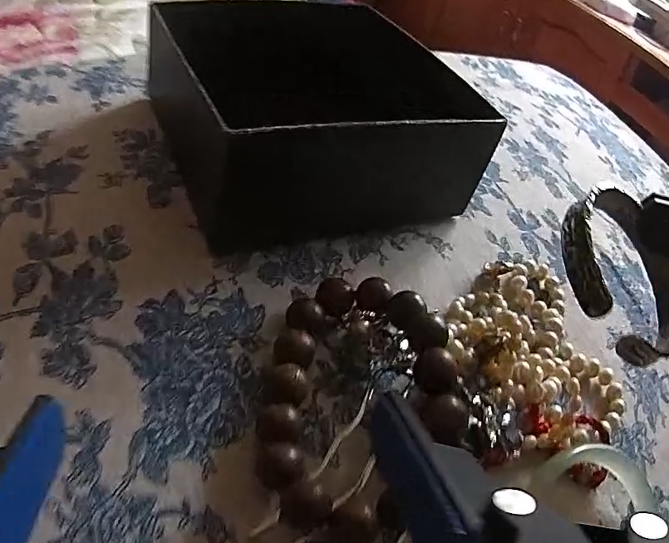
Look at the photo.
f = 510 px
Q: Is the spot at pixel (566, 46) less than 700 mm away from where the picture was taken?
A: No
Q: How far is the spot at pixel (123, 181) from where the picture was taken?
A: 207 mm
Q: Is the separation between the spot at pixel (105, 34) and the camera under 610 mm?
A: No
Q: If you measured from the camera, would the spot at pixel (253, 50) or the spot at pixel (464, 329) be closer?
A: The spot at pixel (464, 329)
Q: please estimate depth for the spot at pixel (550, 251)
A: 252 mm
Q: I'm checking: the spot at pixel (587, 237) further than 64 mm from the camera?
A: Yes
